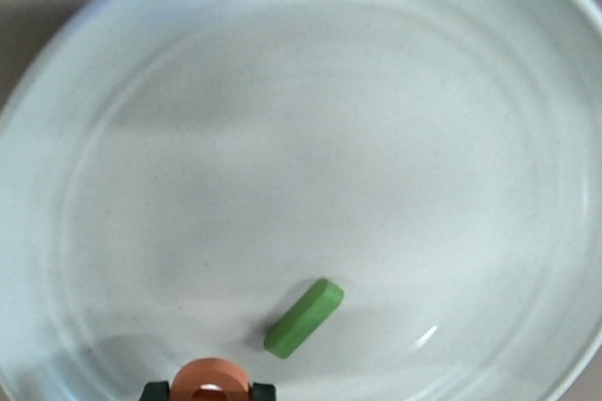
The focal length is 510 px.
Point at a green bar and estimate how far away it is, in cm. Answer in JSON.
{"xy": [304, 318], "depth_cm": 17.2}
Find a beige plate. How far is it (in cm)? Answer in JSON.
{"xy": [453, 107], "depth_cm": 15.1}
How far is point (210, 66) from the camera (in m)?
0.136
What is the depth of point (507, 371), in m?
0.185
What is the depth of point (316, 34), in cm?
13.6
